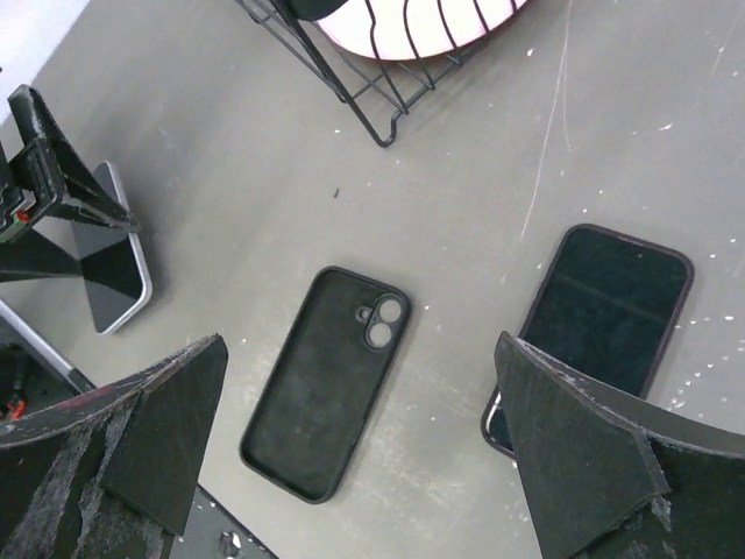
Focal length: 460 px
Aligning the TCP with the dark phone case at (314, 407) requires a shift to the left.
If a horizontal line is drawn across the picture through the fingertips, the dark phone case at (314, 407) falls below it.
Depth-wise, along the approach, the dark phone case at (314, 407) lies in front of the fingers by 5.7cm.
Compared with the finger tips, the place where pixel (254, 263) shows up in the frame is higher.
